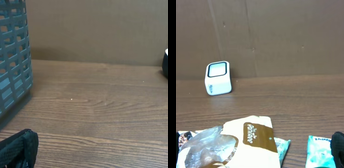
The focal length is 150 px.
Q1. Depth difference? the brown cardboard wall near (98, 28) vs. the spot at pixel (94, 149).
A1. In this image, the brown cardboard wall near (98, 28) is behind the spot at pixel (94, 149) by roughly 30.0 centimeters.

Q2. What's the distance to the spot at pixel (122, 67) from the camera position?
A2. The spot at pixel (122, 67) appears at a camera distance of 57.9 centimeters.

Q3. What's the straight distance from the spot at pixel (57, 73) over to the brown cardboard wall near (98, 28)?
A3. The 3D distance between the spot at pixel (57, 73) and the brown cardboard wall near (98, 28) comes to 22.9 centimeters.

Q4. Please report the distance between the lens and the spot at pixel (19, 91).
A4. The depth of the spot at pixel (19, 91) is 36.9 centimeters.

